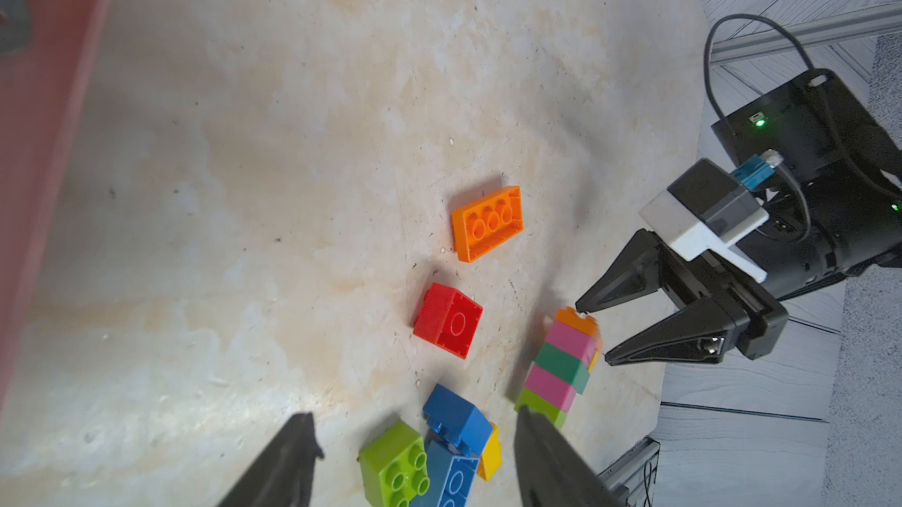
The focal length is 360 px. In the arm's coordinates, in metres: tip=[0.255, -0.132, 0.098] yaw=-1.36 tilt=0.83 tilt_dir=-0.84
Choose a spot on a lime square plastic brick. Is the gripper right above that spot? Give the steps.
Lime square plastic brick: at (393, 458)
Going straight down, the gripper lands at: (273, 330)
Gap right in the picture ≈ 0.054 m
Gap up in the picture ≈ -0.075 m
Picture right, in the arm's axes = (cos(yaw), sin(yaw)) = (cos(-1.36), sin(-1.36)) = (0.209, -0.978)
Picture up, in the arm's axes = (-sin(yaw), cos(yaw)) = (0.978, 0.209)
Move = gap right · picture right + gap up · picture up = 0.054 · (0.209, -0.978) + (-0.075) · (0.978, 0.209) = (-0.062, -0.068) m
Target = tip + move = (0.255, -0.132) + (-0.062, -0.068) = (0.193, -0.200) m
Length of the move = √((-0.062)² + (-0.068)²) = 0.092 m
Lined up (within 0.02 m)? 0.092 ≥ 0.02, so no
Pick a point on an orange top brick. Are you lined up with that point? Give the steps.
Orange top brick: at (486, 221)
Going straight down, the gripper lands at: (273, 330)
Gap right in the picture ≈ 0.135 m
Gap up in the picture ≈ 0.038 m
Picture right, in the arm's axes = (cos(yaw), sin(yaw)) = (cos(-1.36), sin(-1.36)) = (0.209, -0.978)
Picture up, in the arm's axes = (-sin(yaw), cos(yaw)) = (0.978, 0.209)
Move = gap right · picture right + gap up · picture up = 0.135 · (0.209, -0.978) + 0.038 · (0.978, 0.209) = (0.065, -0.124) m
Target = tip + move = (0.255, -0.132) + (0.065, -0.124) = (0.320, -0.256) m
Length of the move = √(0.065² + (-0.124)²) = 0.140 m
Lined up (within 0.02 m)? 0.140 ≥ 0.02, so no
